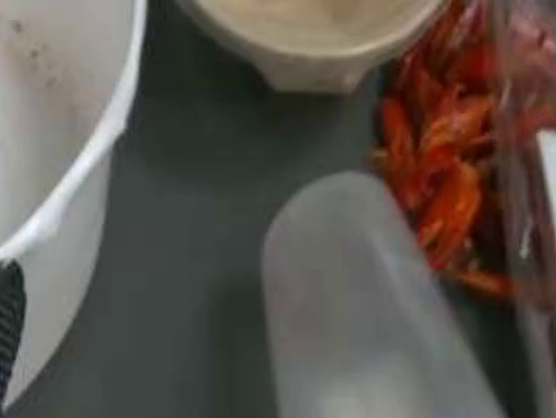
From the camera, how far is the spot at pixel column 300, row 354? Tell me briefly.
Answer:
Estimated at 0.227 meters.
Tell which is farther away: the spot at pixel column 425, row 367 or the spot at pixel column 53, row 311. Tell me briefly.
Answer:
The spot at pixel column 53, row 311, by depth.
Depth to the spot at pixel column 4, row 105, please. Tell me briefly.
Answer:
0.317 meters or so.
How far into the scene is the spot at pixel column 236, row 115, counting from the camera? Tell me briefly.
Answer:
0.345 meters or so.
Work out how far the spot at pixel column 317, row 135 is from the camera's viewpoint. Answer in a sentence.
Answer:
It's 0.346 meters away.
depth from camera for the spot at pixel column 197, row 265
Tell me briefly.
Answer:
Roughly 0.299 meters from the viewpoint.
